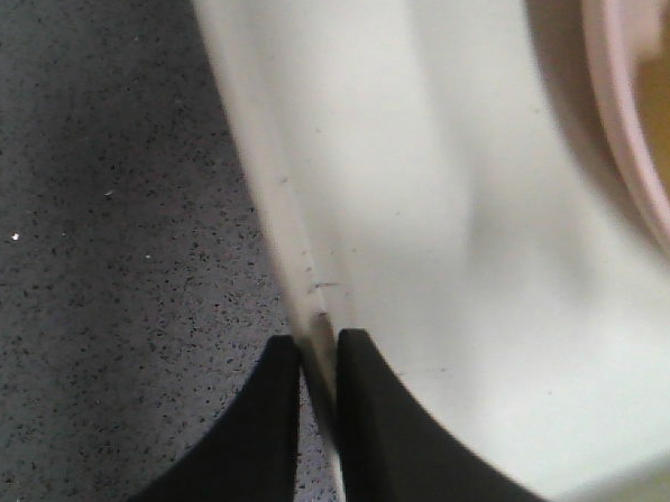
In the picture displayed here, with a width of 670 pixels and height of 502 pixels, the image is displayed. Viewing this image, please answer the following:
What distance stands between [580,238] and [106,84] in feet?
0.824

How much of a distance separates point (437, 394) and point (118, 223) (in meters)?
0.202

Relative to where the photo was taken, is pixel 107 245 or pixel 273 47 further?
pixel 107 245

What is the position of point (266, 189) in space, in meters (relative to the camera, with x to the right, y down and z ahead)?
(-0.015, -0.014, 0.122)

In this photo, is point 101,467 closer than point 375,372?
No

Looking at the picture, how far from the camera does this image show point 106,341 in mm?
271

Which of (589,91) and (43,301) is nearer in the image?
(589,91)

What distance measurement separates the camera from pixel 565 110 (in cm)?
12.4

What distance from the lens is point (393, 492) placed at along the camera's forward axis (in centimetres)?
6.5

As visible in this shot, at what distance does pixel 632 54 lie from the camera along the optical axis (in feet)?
0.431

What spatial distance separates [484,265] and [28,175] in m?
0.244

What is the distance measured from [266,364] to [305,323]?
0.101ft

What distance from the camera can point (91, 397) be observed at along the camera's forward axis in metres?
0.267

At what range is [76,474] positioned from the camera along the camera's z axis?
0.263 meters

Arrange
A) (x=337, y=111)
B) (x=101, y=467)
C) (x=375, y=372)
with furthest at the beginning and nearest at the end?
1. (x=101, y=467)
2. (x=337, y=111)
3. (x=375, y=372)

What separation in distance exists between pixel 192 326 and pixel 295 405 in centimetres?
19.9

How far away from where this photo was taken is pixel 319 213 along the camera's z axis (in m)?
0.122

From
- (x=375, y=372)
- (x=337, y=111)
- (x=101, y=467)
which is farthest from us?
(x=101, y=467)

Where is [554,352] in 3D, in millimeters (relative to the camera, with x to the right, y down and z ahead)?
(52, 24, 134)

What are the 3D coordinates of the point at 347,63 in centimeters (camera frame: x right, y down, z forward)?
(0.3, -3.9, 11.4)

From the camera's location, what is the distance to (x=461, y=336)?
0.433 feet

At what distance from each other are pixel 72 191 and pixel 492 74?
0.231 metres

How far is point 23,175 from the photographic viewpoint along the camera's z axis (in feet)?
0.903
